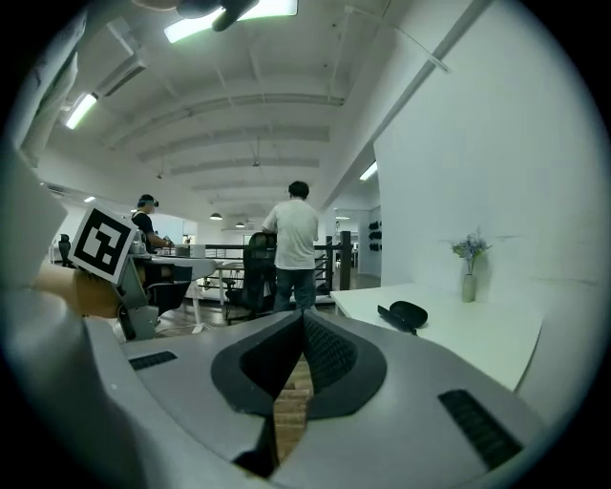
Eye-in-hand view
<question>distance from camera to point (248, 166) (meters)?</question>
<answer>3.759</answer>
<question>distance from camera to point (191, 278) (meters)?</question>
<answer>0.147</answer>
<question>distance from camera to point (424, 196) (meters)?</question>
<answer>0.757</answer>
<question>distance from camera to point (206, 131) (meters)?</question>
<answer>2.372</answer>
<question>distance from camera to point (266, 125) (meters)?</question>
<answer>2.545</answer>
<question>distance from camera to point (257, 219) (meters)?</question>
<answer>5.380</answer>
